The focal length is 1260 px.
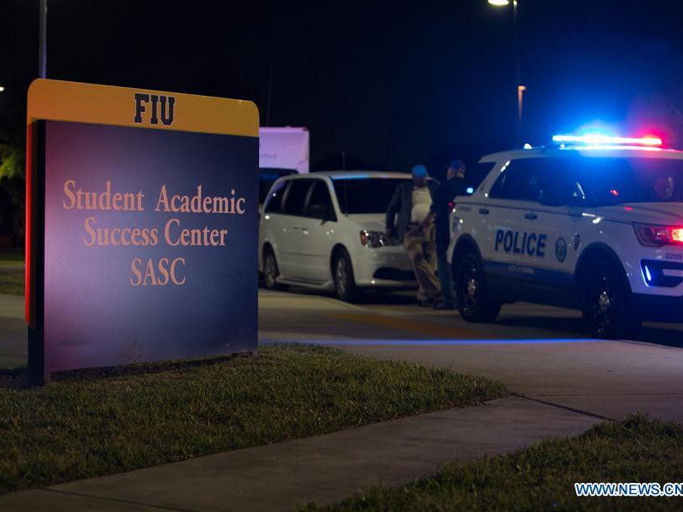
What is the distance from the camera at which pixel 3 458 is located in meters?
6.45

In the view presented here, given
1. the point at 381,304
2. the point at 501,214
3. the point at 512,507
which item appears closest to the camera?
the point at 512,507

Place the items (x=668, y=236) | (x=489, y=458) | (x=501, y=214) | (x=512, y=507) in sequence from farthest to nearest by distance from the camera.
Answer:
(x=501, y=214) → (x=668, y=236) → (x=489, y=458) → (x=512, y=507)

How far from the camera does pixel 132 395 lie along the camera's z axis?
854cm

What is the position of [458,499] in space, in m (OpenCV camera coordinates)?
(0.53, 1.10, 5.70)

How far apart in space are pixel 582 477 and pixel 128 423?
9.12ft

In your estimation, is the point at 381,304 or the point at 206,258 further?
the point at 381,304

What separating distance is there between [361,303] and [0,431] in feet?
38.2

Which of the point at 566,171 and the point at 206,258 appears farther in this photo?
the point at 566,171

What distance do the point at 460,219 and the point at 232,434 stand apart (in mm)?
8435

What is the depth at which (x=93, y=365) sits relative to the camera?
9.41 m

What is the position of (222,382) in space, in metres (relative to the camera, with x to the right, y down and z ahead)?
(-0.86, 0.92, 9.14)

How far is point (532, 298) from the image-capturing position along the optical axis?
14.0 metres

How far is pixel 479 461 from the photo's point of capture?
652 centimetres

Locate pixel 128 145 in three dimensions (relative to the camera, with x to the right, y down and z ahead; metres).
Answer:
(-1.63, -0.85, 9.63)

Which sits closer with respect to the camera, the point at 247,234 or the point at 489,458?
the point at 489,458

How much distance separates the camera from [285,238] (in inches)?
791

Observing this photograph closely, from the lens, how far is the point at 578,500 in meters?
5.72

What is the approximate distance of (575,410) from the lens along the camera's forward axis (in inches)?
327

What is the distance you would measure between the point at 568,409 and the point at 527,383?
4.11 ft

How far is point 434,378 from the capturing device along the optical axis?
9.39m

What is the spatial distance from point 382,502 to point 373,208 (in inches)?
518

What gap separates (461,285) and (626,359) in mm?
4407
